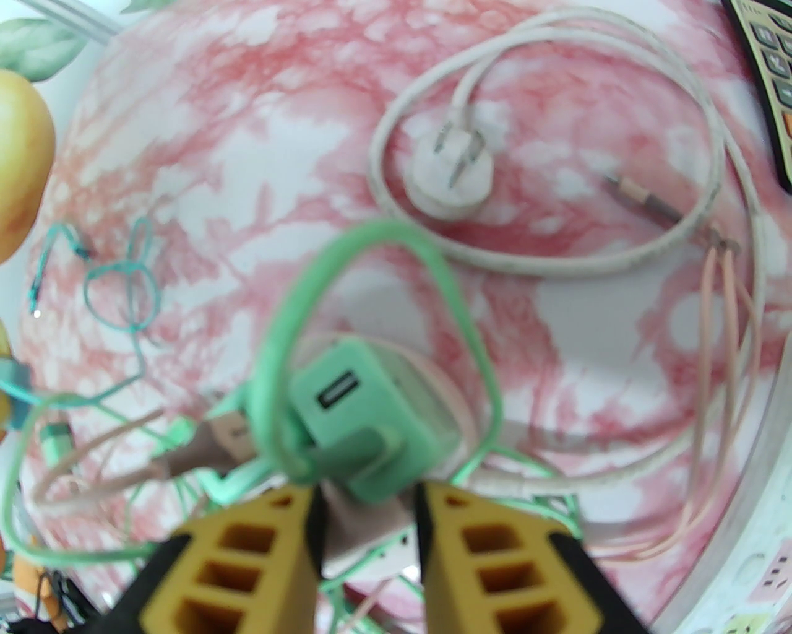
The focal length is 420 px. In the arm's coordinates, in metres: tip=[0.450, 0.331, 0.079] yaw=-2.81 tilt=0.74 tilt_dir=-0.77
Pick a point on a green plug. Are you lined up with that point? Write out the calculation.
Green plug: pixel (381, 444)
Spot straight below the gripper: (384, 502)
Gap right in the image ≈ 0.001 m
Gap up in the image ≈ 0.015 m
Image right, in the arm's axes = (cos(yaw), sin(yaw)) = (cos(-2.81), sin(-2.81)) = (-0.946, -0.326)
Image up, in the arm's axes = (-sin(yaw), cos(yaw)) = (0.326, -0.946)
Move = gap right × image right + gap up × image up = 0.001 × (-0.946, -0.326) + 0.015 × (0.326, -0.946) = (0.004, -0.015) m
New position = tip + move = (0.450, 0.331) + (0.004, -0.015) = (0.454, 0.316) m
Length of the move = √(0.004² + (-0.015)²) = 0.016 m
Lined up (within 0.02 m)? 0.016 < 0.02, so yes
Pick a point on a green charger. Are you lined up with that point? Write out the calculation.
Green charger: pixel (370, 421)
Spot straight below the gripper: (384, 502)
Gap right in the image ≈ -0.003 m
Gap up in the image ≈ 0.021 m
Image right, in the arm's axes = (cos(yaw), sin(yaw)) = (cos(-2.81), sin(-2.81)) = (-0.946, -0.326)
Image up, in the arm's axes = (-sin(yaw), cos(yaw)) = (0.326, -0.946)
Move = gap right × image right + gap up × image up = -0.003 × (-0.946, -0.326) + 0.021 × (0.326, -0.946) = (0.010, -0.019) m
New position = tip + move = (0.450, 0.331) + (0.010, -0.019) = (0.460, 0.312) m
Length of the move = √(0.010² + (-0.019)²) = 0.021 m
Lined up (within 0.02 m)? 0.021 ≥ 0.02, so no
